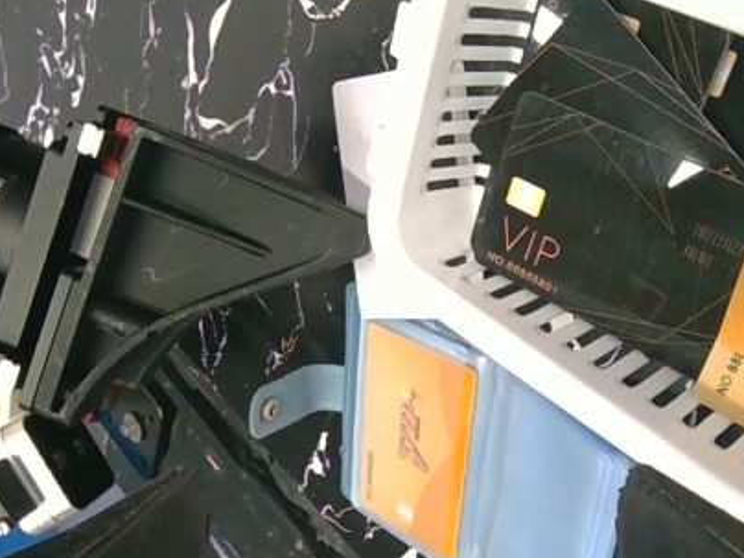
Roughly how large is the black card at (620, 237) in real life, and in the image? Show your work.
Physical size: about 7.4 cm
Edges: (490, 180), (731, 286)
Size in pixels = sqrt((731 - 490)^2 + (286 - 180)^2) = 263 px
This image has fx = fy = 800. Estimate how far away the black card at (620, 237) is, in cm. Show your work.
Distance = focal length * physical size / size in pixels = 800 * 7.4 / 263 = 22.5 cm
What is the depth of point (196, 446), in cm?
46.2
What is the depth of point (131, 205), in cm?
24.8
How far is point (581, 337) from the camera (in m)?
0.23
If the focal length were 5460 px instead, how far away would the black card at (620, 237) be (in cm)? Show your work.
Distance = focal length * physical size / size in pixels = 5460 * 7.4 / 263 = 153.6 cm
